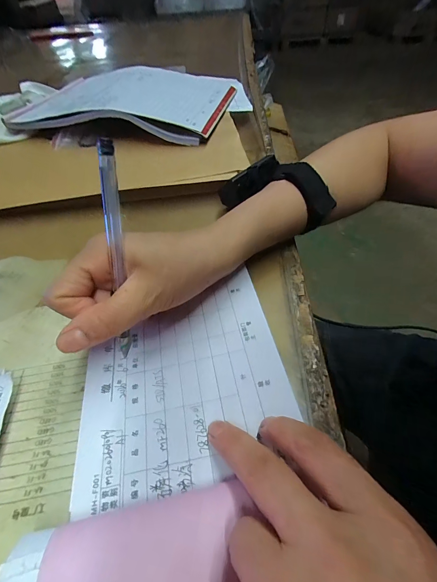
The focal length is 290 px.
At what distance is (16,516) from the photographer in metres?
0.154

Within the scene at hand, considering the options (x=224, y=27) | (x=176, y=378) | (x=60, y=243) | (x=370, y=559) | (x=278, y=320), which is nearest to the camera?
(x=370, y=559)

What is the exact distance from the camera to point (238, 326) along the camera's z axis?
214mm

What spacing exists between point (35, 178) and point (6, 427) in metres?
0.295

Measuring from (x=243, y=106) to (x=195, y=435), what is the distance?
47.4 cm

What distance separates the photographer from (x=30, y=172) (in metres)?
0.363

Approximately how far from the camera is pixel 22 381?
205mm

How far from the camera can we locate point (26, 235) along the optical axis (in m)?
0.329

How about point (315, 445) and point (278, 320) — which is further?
point (278, 320)

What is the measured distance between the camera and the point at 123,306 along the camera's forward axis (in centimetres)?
17.5

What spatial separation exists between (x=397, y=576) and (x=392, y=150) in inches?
12.77

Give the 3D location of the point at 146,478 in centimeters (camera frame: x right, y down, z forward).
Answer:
(-3.9, 10.1, 15.7)

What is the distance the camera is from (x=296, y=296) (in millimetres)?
242

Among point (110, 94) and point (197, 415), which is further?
point (110, 94)

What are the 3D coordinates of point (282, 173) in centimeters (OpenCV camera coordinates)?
(5.5, -10.0, 25.0)

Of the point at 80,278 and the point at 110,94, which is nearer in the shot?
the point at 80,278

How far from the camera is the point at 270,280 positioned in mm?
250

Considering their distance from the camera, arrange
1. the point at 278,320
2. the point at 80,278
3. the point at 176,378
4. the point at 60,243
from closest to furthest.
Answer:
the point at 80,278 < the point at 176,378 < the point at 278,320 < the point at 60,243

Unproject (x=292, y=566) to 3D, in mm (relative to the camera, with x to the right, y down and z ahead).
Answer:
(23, 84, 88)

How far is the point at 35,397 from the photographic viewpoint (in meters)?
0.197

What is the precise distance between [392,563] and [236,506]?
0.229 feet

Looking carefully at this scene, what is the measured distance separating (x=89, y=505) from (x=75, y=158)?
377mm
